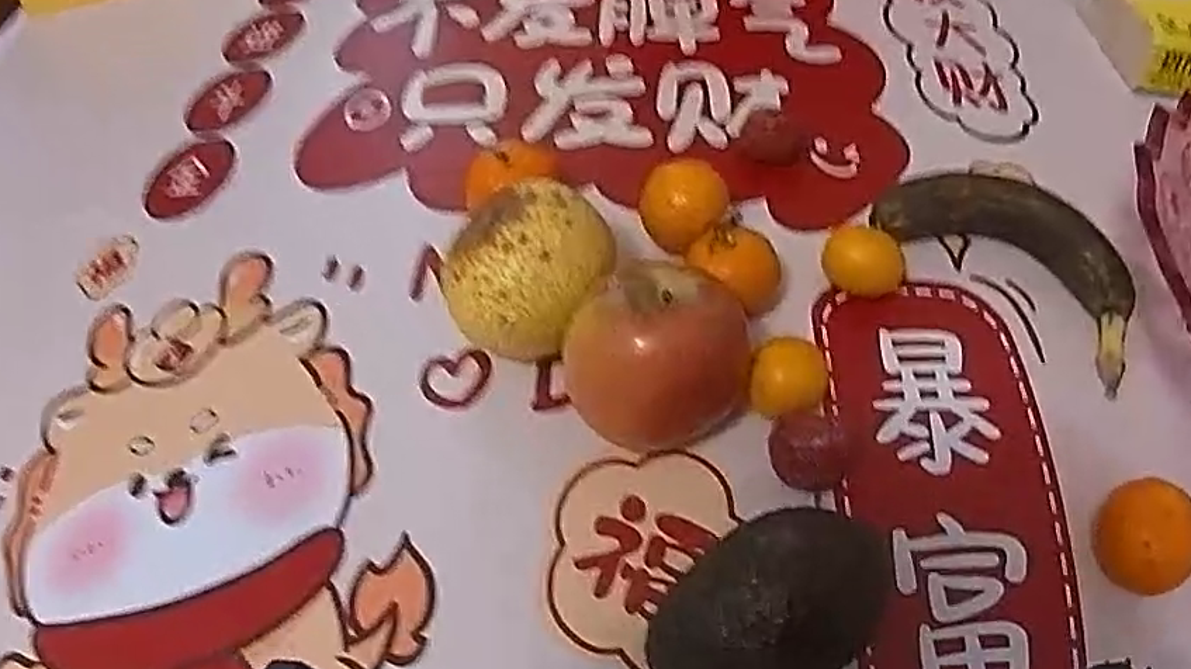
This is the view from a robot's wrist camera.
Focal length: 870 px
1. Could the gripper sweep through the whole right half of the photo and hit the brown banana?
yes
2. If a finger tracing straight across the picture must touch the red apple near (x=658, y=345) before the brown banana, does it start from the right or left?
left
3. If paint floods the photo upward from the bottom, does the brown banana stay clear of it longer than the red apple?
yes
